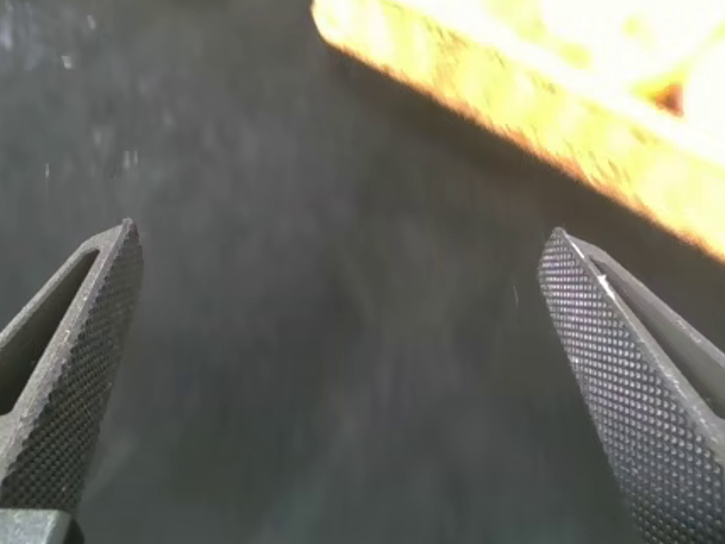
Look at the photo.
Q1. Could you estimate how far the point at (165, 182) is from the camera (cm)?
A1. 33.6 centimetres

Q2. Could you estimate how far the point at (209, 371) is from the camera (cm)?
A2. 29.6 centimetres

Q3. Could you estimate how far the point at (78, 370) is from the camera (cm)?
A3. 8.7 centimetres

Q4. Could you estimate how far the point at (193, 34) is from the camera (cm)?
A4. 37.2 centimetres

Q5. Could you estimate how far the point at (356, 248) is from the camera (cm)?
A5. 31.7 centimetres

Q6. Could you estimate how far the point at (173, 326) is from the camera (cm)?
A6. 30.6 centimetres

